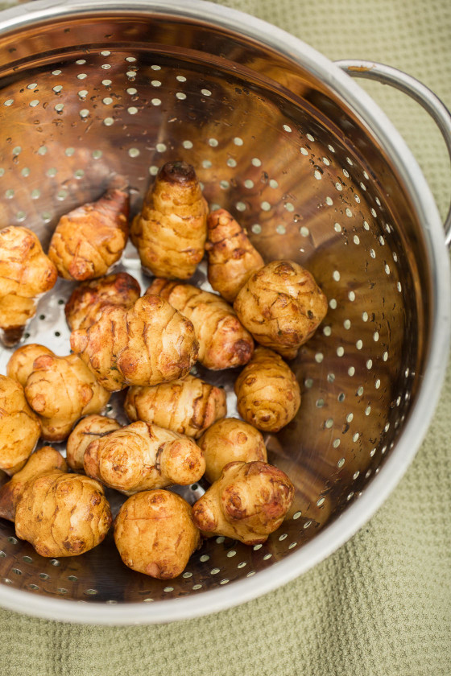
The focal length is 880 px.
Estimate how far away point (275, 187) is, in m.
0.45
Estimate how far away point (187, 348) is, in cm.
40.5
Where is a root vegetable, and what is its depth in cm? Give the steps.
Location: (137, 345)
Endpoints: (74, 352), (195, 339)
Size in pixels = √((195 − 74)² + (352 − 339)²) = 122 px
Actual size ≈ 5.6 cm
Distance from the camera = focal length × actual size / size in pixels = 880 × 5.6 / 122 = 40.4 cm
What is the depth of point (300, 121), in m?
0.41
